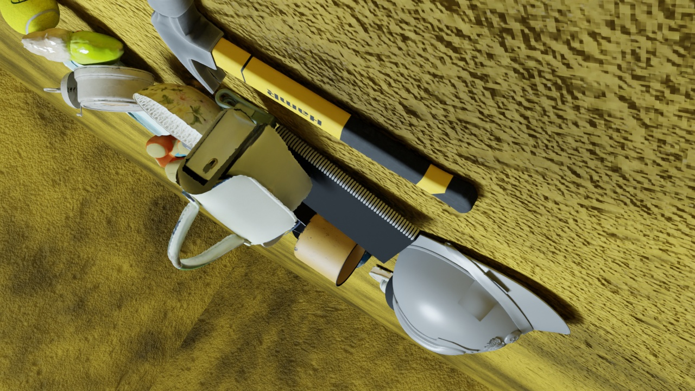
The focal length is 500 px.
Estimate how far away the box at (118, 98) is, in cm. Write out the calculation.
Edge pixels: (62, 97), (169, 133)
Actual size ≈ 18.4 cm
Size in the image = √((169 - 62)² + (133 - 97)²) = 113 px
Distance = focal length · actual size / size in the image = 500 · 18.4 / 113 = 81.4 cm
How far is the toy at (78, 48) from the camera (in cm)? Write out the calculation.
Edge pixels: (21, 41), (123, 50)
Actual size ≈ 13.5 cm
Size in the image = √((123 - 21)² + (50 - 41)²) = 102 px
Distance = focal length · actual size / size in the image = 500 · 13.5 / 102 = 66.2 cm
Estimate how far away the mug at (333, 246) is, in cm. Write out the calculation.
Edge pixels: (302, 232), (354, 269)
Actual size ≈ 11.0 cm
Size in the image = √((354 - 302)² + (269 - 232)²) = 64 px
Distance = focal length · actual size / size in the image = 500 · 11.0 / 64 = 85.9 cm
